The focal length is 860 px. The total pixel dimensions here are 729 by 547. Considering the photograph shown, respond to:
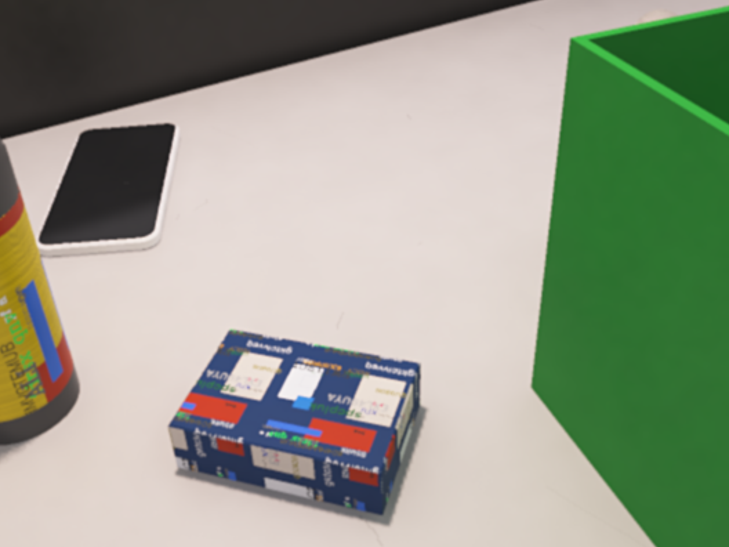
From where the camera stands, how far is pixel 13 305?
35.2cm

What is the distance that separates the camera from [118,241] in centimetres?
50.4

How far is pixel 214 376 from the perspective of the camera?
380 mm

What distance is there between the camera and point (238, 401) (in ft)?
1.204

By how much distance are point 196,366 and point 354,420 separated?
0.348 feet

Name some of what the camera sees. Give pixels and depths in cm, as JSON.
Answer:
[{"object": "phone", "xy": [112, 191], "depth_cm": 54.9}, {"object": "box", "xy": [300, 419], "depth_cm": 35.8}]

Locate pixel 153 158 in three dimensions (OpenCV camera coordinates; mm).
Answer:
(-145, -79, 583)

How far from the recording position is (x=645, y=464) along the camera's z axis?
32.9cm

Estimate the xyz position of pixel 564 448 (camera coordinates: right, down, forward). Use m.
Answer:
(0.086, 0.076, 0.377)

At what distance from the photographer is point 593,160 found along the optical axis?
311 millimetres

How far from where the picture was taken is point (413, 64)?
0.713 m

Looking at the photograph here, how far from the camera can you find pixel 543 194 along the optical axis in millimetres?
544
